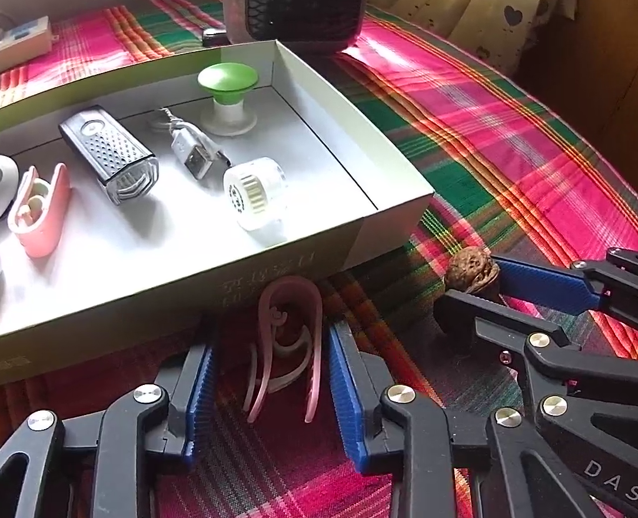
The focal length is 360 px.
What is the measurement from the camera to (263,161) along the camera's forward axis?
14.2cm

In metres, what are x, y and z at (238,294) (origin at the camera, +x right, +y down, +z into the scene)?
(-0.026, 0.012, 0.117)

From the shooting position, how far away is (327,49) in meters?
0.261

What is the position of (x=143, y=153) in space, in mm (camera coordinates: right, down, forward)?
(-76, -46, 140)

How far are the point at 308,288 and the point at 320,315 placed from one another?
0.010 m

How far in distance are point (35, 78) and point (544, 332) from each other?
1.224 feet

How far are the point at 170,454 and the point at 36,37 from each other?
38.1 cm

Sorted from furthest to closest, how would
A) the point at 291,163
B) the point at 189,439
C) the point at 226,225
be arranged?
the point at 291,163 → the point at 226,225 → the point at 189,439

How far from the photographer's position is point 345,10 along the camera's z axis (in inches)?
9.12

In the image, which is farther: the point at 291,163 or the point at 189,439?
the point at 291,163

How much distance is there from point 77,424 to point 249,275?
0.067 meters

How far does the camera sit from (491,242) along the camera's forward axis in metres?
0.176

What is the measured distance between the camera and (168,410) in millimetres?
75

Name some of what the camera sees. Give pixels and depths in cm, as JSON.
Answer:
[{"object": "pink looped clip", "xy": [285, 345], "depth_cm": 12.5}]

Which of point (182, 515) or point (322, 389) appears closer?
point (182, 515)

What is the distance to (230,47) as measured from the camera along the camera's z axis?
0.186 meters

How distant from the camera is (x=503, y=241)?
0.179 metres

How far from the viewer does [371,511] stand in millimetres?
99
